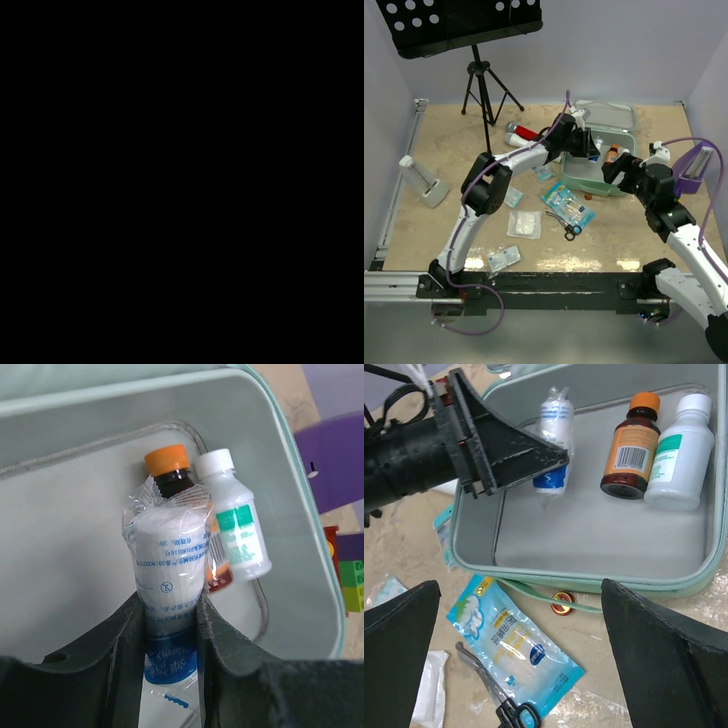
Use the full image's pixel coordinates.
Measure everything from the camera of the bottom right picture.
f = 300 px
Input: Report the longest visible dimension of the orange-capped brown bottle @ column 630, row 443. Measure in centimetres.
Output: 10.5 cm
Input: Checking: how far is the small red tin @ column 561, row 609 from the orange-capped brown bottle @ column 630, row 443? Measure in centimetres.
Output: 17.9 cm
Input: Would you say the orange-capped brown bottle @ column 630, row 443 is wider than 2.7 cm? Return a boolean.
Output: true
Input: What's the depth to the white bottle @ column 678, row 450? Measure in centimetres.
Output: 25.2 cm
